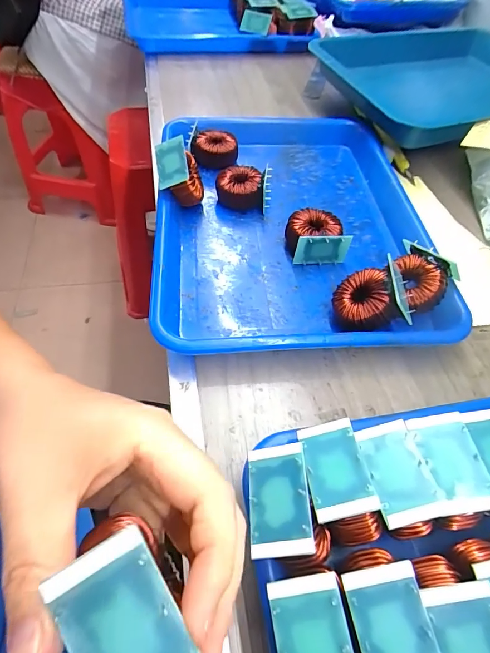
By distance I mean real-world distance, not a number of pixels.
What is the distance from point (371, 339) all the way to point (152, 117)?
0.45 meters

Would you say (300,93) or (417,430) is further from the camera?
(300,93)

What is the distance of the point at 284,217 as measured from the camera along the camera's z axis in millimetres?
393

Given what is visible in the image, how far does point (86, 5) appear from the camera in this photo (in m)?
0.99

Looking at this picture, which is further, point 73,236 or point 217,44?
point 73,236

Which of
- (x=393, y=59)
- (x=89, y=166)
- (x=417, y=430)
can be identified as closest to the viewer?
(x=417, y=430)

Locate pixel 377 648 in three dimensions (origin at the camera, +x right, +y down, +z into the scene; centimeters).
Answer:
(5.4, 13.1, 15.3)

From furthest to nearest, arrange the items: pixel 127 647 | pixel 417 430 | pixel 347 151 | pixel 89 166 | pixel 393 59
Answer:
pixel 89 166 → pixel 393 59 → pixel 347 151 → pixel 417 430 → pixel 127 647

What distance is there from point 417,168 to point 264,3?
0.45 metres

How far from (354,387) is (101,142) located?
1.28 metres

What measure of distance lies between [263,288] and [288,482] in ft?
0.61

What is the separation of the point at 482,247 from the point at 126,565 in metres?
0.41

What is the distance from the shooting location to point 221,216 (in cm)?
38.8

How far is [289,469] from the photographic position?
189mm

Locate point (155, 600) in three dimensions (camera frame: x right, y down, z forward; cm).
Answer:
(-2.7, 8.2, 11.2)

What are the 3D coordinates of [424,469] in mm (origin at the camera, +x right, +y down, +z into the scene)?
(91, 73, 190)

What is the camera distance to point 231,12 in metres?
0.72

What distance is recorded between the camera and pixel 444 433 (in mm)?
205

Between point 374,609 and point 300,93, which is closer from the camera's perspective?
point 374,609

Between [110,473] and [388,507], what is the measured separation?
5.15 inches

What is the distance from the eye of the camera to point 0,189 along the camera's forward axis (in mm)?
1538

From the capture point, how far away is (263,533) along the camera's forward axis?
17.6 cm

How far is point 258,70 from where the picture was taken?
0.61 m
